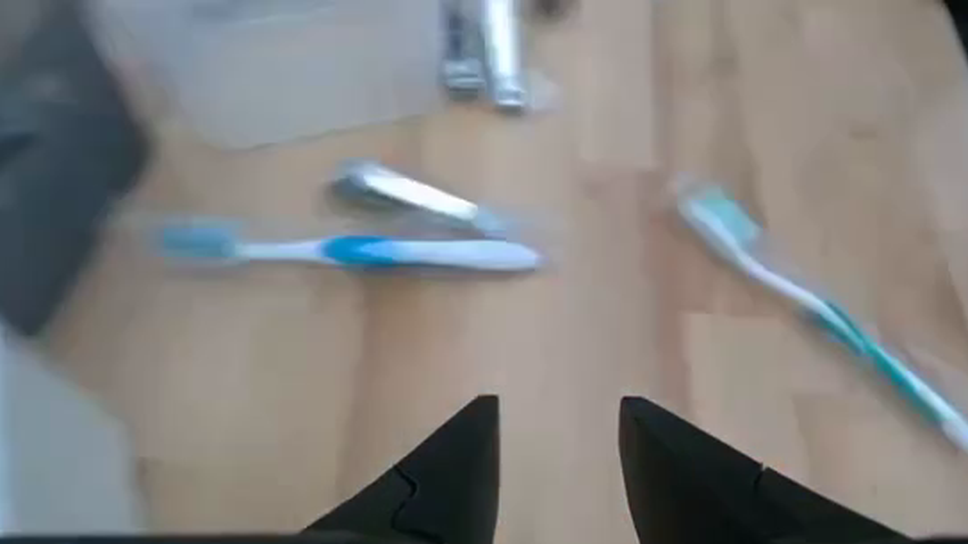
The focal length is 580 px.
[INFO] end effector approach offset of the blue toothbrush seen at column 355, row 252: 13.7 centimeters.
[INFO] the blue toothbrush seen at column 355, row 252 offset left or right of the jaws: Left by 7.4 centimeters.
